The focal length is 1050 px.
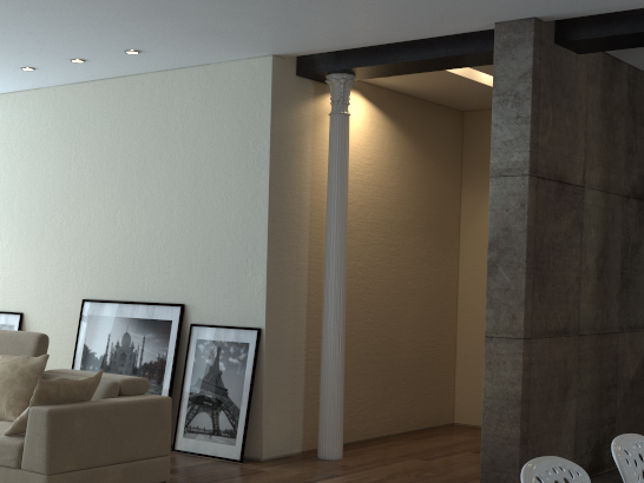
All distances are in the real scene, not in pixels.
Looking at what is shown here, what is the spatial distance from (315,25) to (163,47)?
132 cm

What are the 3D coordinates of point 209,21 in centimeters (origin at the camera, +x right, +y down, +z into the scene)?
(-73, -141, 681)

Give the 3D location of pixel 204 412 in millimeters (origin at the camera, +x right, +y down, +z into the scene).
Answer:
(-889, 1299, 7827)

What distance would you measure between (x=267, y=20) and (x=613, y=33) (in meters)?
2.14

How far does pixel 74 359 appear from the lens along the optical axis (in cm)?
874

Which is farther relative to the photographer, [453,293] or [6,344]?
[453,293]

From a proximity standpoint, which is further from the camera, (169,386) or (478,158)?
(478,158)

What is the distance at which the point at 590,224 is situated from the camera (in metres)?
7.32

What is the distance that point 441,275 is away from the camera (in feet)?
32.2

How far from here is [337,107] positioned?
7.93 m

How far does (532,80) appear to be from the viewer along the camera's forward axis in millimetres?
6550

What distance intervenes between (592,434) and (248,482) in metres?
2.48

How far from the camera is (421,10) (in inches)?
254

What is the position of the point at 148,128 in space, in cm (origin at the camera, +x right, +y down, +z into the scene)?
(-141, -91, 849)

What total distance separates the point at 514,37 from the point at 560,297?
5.58ft

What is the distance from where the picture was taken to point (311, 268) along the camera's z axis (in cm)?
816

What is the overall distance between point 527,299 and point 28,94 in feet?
16.8

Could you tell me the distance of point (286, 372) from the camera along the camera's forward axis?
7889mm

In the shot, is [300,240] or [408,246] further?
[408,246]

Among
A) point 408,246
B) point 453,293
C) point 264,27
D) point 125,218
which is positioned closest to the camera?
point 264,27

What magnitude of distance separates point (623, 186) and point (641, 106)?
2.30 ft

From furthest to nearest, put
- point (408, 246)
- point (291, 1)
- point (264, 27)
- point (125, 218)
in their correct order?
point (408, 246), point (125, 218), point (264, 27), point (291, 1)

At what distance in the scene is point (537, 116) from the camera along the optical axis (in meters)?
6.60
